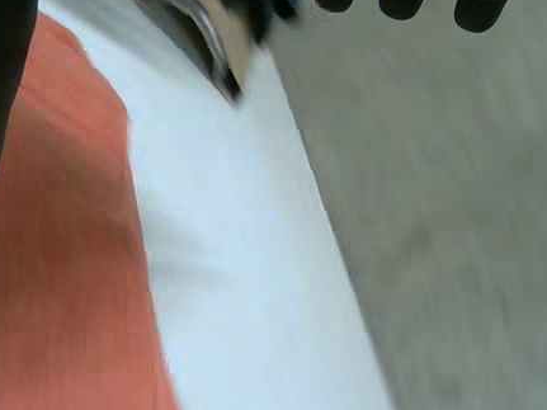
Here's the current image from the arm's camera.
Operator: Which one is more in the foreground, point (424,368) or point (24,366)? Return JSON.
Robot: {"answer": "point (24,366)"}
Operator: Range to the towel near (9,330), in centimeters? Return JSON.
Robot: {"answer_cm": 20.9}
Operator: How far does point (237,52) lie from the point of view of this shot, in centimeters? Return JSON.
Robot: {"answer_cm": 51.6}
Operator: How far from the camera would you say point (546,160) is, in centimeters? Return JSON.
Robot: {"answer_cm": 61.9}
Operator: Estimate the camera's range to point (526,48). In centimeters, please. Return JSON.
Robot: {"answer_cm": 65.3}
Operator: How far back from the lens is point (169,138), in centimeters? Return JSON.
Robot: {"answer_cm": 39.8}
